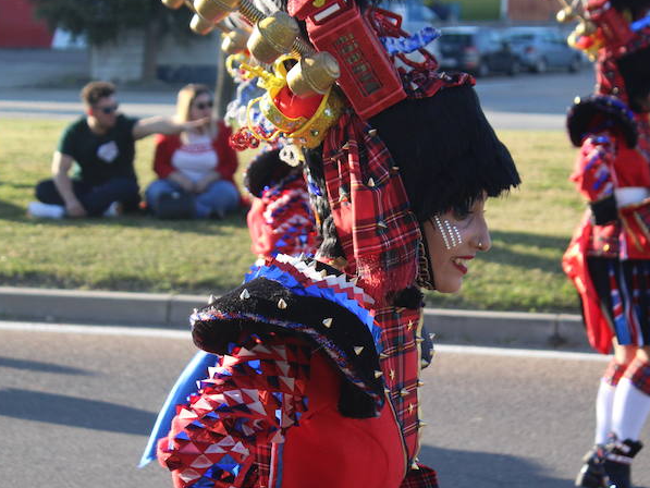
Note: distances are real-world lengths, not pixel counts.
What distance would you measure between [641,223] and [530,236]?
4.39 metres

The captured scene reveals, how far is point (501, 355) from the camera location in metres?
6.73

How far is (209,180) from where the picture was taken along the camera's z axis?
32.4 ft

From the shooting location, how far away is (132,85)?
2845cm

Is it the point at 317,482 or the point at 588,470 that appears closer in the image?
the point at 317,482

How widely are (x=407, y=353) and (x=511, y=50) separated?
2892 centimetres

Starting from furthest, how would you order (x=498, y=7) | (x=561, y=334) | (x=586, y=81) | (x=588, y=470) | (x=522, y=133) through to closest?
(x=498, y=7) → (x=586, y=81) → (x=522, y=133) → (x=561, y=334) → (x=588, y=470)

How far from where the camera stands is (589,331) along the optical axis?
4885 mm

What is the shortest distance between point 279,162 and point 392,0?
1670 mm

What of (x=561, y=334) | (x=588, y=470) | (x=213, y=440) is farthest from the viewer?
(x=561, y=334)

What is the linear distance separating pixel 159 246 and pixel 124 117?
1905 mm

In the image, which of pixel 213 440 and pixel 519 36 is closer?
pixel 213 440

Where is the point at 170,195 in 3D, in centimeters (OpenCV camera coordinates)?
(-122, -38, 974)

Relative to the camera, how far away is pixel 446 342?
706 centimetres

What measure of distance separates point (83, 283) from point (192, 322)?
19.0 ft

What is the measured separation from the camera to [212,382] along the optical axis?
7.03 ft

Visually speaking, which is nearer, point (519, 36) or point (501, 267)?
point (501, 267)

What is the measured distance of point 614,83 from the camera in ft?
15.9

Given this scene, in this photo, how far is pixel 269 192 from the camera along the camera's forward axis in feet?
14.1

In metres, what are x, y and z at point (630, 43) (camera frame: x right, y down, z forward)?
(1.24, -0.81, 4.89)

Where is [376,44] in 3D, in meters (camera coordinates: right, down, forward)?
(0.10, -0.37, 2.27)

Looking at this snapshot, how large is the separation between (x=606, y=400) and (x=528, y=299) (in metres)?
2.56

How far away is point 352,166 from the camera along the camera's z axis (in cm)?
227
